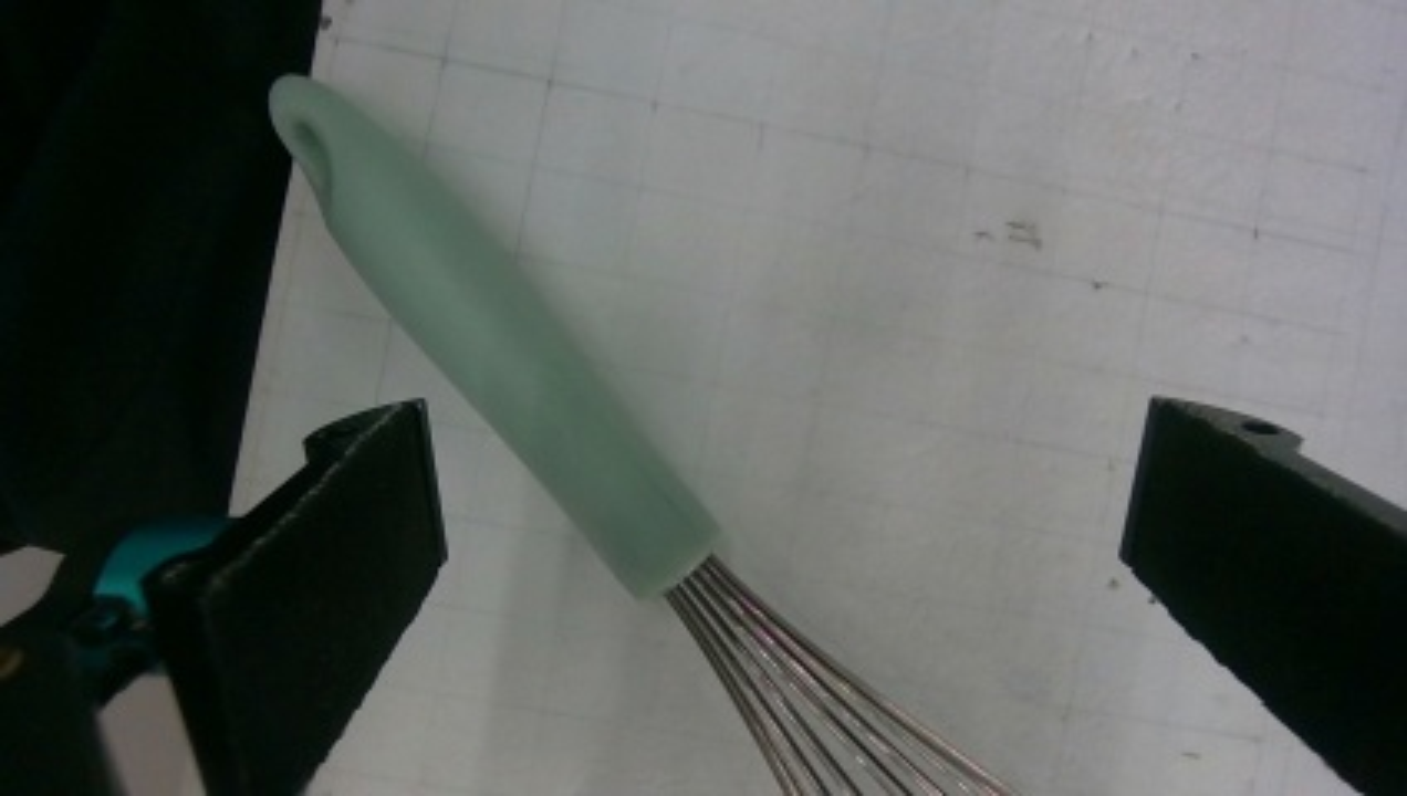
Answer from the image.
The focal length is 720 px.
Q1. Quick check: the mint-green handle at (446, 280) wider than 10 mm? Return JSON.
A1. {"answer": true}

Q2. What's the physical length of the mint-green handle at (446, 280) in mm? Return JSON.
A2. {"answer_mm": 126}

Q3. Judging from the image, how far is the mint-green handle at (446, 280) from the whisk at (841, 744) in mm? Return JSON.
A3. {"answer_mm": 130}

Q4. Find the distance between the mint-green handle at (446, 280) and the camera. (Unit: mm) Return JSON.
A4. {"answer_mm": 144}

